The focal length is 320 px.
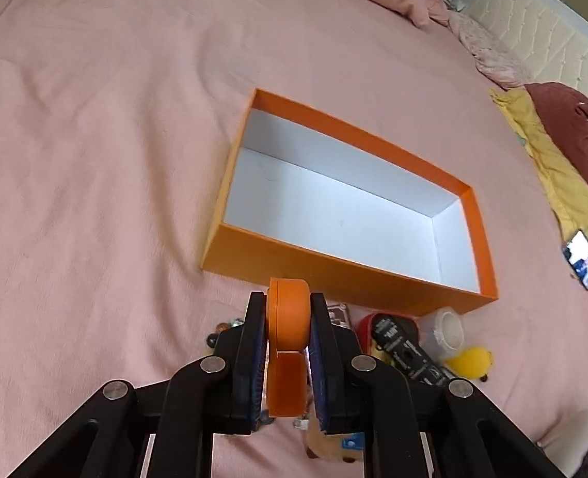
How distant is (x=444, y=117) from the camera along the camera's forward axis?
0.426 m

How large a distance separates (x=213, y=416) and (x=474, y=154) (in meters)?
0.483

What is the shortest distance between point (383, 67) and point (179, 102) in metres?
0.329

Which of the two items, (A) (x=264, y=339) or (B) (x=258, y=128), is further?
(B) (x=258, y=128)

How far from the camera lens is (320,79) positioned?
1.103 ft

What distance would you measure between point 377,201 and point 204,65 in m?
0.216

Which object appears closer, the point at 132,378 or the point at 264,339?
the point at 264,339

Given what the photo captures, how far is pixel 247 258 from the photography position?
0.590 ft

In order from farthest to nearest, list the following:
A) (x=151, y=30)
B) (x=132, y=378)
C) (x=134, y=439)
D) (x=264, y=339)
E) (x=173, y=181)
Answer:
(x=151, y=30) → (x=173, y=181) → (x=132, y=378) → (x=264, y=339) → (x=134, y=439)

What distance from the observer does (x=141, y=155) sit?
207mm

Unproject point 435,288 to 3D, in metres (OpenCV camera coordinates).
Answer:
(0.099, 0.035, 0.205)

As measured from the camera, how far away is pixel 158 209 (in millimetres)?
196

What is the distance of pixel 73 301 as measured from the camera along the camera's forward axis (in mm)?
150

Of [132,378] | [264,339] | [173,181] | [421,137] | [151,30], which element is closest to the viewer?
[264,339]

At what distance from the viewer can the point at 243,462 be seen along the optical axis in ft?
0.502

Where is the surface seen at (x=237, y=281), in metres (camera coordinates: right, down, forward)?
(-0.036, 0.027, 0.199)

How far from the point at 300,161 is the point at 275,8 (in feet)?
1.021

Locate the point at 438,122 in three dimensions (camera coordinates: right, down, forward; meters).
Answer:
(0.210, -0.167, 0.407)

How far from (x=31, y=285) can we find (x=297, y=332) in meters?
0.161

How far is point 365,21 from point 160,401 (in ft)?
2.153

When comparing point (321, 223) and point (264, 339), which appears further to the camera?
point (321, 223)

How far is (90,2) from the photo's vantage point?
253 mm

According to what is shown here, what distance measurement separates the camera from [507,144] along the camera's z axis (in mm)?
510
